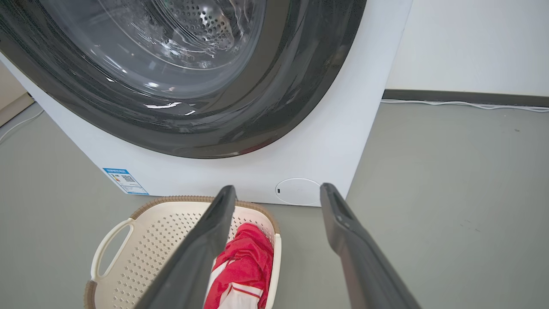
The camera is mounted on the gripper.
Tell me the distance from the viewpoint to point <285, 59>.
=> Point <285, 59> is at a depth of 223 mm.
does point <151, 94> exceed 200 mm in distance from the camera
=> yes
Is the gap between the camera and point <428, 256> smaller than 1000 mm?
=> yes
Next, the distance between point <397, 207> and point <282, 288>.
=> Point <397, 207> and point <282, 288> are 328 mm apart.
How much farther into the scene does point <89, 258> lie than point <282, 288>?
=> Behind point <282, 288>, at a greater camera distance, sits point <89, 258>, by 71 mm.
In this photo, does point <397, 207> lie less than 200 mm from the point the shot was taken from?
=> no
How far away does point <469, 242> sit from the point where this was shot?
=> The camera is separated from point <469, 242> by 432 mm.
